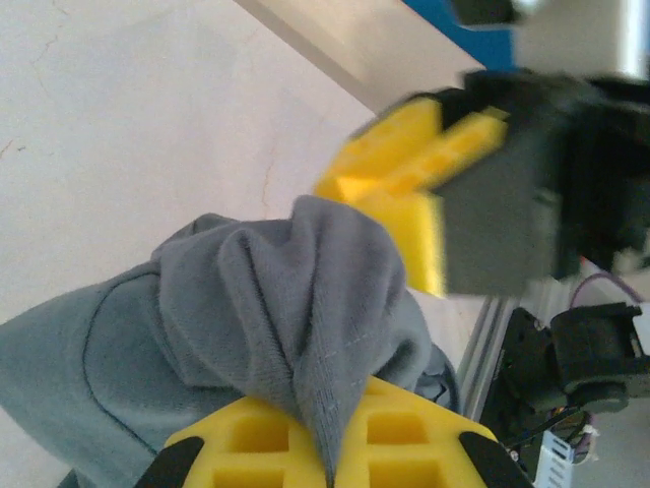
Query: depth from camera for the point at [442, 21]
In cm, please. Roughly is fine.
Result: 55 cm
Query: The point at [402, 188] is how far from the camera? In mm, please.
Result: 122 mm
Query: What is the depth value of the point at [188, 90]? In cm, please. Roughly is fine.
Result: 49 cm
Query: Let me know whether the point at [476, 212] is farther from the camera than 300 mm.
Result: no
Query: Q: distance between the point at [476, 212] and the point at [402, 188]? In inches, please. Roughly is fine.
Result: 1 in
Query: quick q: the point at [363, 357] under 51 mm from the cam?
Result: no
